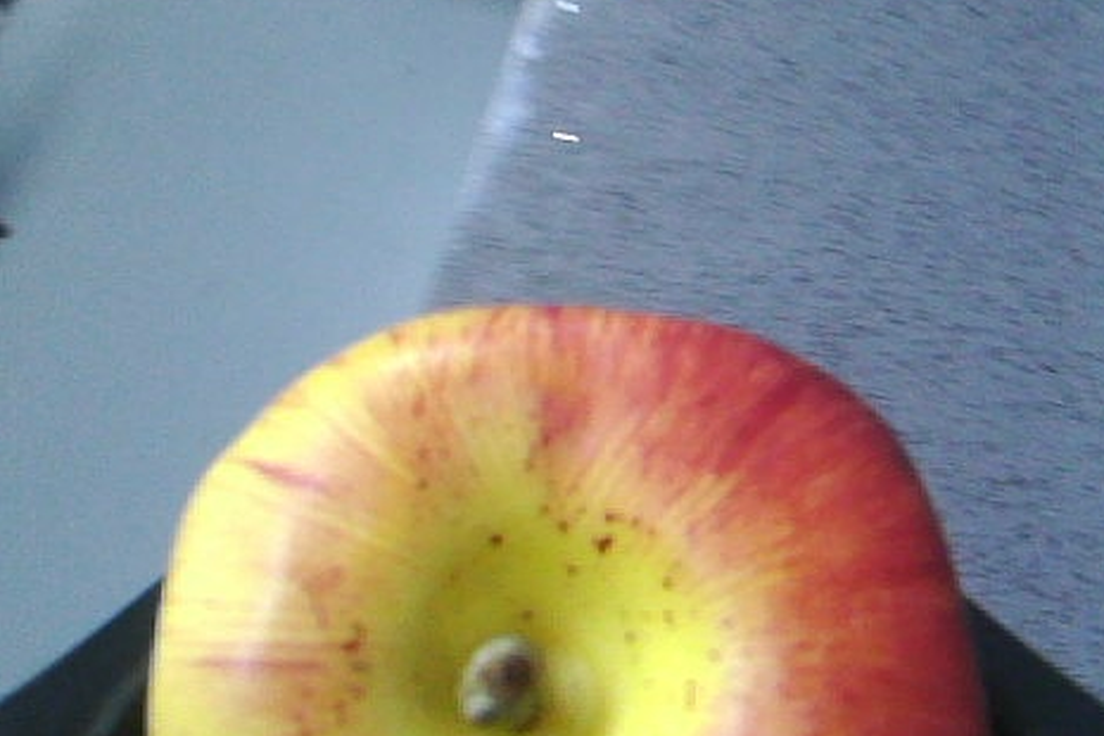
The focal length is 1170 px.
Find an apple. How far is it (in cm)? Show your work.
Pixel: (563, 644)
Opposite edges: (160, 629), (965, 629)
Span in pixels = 965 - 160 = 805 px
Actual span ~ 5.9 cm
Distance from the camera = focal length * actual span / span in pixels = 1170 * 5.9 / 805 = 8.6 cm
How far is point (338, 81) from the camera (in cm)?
179.8
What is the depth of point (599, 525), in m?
0.088
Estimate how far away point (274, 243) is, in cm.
165.2
